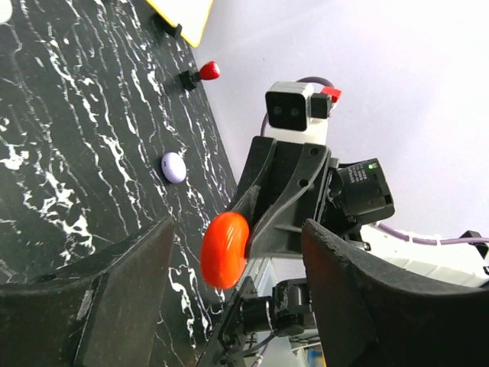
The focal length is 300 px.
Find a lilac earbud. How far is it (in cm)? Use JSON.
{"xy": [173, 167], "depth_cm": 46.1}
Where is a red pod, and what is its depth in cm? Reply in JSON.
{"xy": [223, 260], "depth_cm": 18.2}
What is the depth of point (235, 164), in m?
0.78
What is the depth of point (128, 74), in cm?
44.6
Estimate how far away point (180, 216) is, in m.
0.48
